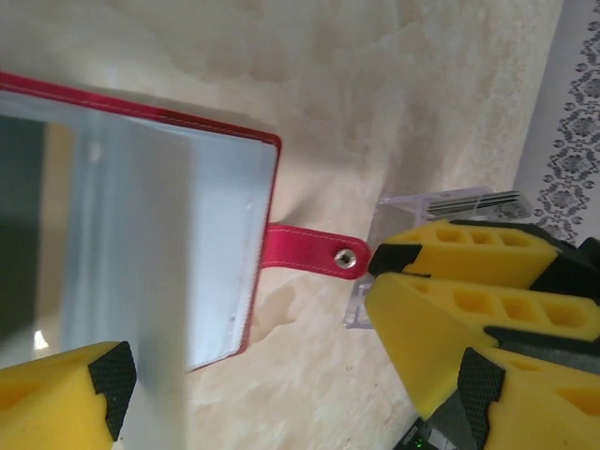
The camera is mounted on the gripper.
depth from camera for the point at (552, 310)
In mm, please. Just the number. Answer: 105
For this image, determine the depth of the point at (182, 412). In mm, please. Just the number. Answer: 164
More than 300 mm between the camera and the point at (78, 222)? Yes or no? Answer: No.
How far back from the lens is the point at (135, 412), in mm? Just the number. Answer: 143
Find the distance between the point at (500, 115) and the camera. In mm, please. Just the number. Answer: 444
